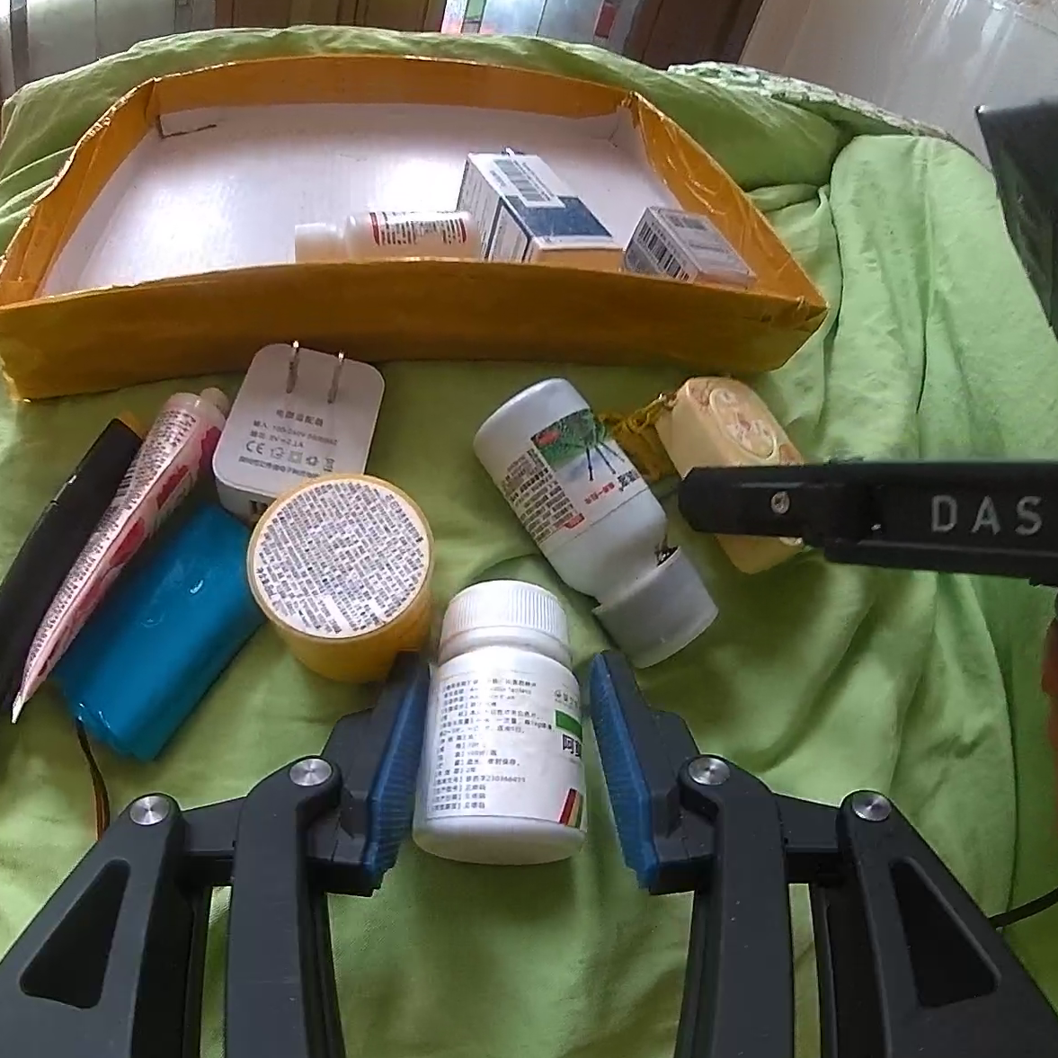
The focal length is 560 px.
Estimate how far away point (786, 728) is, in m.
0.14
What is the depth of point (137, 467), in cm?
12.1
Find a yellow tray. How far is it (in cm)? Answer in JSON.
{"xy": [391, 330], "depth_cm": 15.6}
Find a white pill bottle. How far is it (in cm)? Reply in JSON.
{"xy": [503, 725], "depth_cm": 9.2}
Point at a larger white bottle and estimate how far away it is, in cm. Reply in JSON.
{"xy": [573, 492], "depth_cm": 13.7}
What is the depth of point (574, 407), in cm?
14.3
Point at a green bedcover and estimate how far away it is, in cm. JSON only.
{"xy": [878, 707], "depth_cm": 13.9}
